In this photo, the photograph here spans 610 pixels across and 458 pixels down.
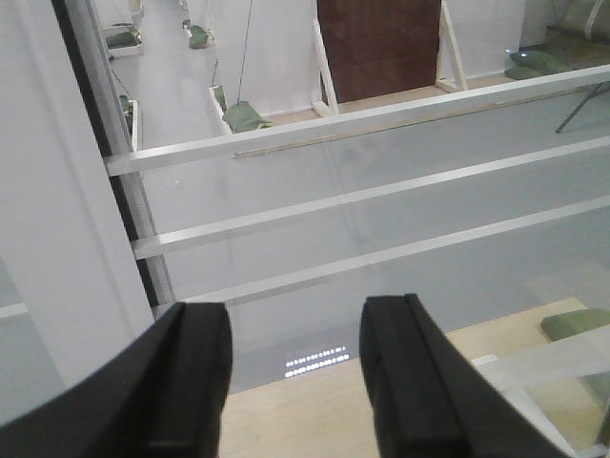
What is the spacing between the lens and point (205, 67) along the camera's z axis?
347 millimetres

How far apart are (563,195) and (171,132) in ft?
1.137

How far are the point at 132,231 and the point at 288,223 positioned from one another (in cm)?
11.7

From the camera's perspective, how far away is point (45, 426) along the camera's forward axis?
6.8cm

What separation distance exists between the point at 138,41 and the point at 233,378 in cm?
29.9

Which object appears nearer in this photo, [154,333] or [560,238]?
[154,333]

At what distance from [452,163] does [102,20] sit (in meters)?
0.273

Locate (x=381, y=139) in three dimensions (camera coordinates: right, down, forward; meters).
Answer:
(0.068, -0.052, 0.355)

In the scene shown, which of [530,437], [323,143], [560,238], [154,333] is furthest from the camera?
[560,238]

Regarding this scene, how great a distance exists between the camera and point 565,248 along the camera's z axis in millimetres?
460

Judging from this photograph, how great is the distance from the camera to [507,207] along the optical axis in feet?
1.368

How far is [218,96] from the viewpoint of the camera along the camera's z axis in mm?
355

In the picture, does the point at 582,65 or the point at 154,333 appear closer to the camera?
the point at 154,333

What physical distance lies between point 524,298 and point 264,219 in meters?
0.297

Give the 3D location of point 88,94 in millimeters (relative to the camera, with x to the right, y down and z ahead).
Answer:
(-131, -73, 306)

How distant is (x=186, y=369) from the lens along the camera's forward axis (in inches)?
3.63

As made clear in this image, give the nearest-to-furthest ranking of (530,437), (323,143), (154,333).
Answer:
1. (530,437)
2. (154,333)
3. (323,143)

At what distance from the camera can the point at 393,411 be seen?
0.263 ft

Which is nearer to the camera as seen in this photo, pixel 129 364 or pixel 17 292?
pixel 129 364

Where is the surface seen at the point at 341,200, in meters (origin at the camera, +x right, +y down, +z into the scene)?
(0.040, -0.006, 0.372)

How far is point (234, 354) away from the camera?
1.527ft

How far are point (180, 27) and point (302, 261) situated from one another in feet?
0.656

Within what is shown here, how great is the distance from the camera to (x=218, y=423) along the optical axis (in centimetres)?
10.2
